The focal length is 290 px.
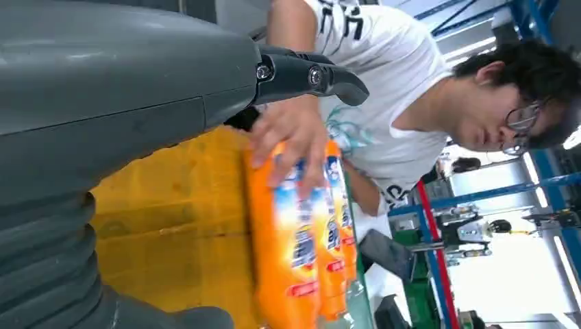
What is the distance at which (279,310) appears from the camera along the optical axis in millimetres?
325

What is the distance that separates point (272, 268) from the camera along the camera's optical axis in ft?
1.088

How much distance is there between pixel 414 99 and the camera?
63.8 centimetres

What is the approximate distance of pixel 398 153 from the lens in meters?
0.724

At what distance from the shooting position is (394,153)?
72.6 cm

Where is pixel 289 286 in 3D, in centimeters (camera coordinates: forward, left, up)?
(32.9, 0.6, -13.6)

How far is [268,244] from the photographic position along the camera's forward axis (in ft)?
1.103

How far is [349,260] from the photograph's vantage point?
490 millimetres

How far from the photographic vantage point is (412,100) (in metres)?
0.640

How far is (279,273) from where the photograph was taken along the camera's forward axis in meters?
0.330
